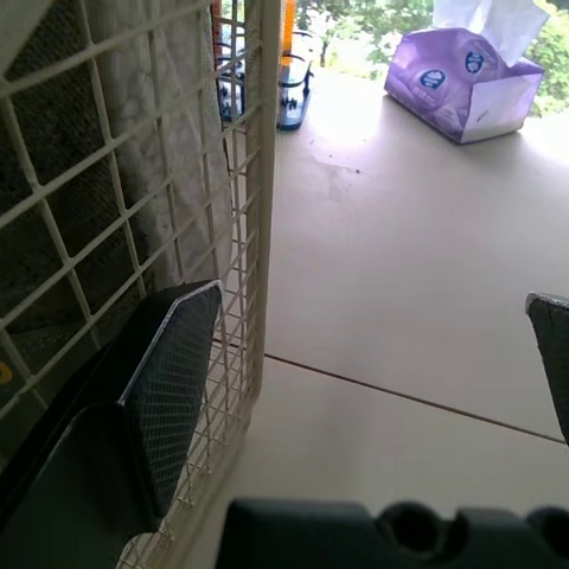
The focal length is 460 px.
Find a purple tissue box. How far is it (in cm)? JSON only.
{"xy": [448, 74], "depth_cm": 44.2}
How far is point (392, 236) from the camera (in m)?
0.332
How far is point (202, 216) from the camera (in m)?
0.108
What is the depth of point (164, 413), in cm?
7.1
